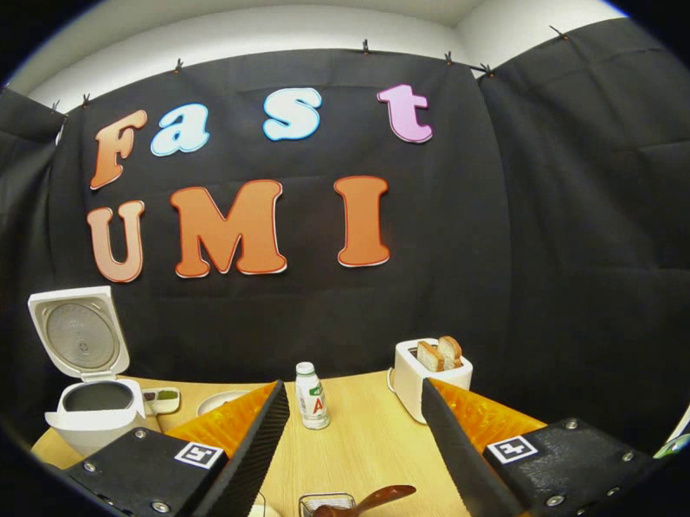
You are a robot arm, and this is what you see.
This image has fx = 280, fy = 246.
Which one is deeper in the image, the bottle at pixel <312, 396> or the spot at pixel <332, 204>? Looks like the spot at pixel <332, 204>.
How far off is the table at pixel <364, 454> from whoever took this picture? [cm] Looks like 38.6 cm.
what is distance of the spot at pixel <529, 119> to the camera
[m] Around 0.742 m.
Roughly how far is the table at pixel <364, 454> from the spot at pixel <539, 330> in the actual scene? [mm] About 680 mm, straight-line.
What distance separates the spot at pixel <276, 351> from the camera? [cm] 77.7 cm.
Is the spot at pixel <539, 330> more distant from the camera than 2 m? No
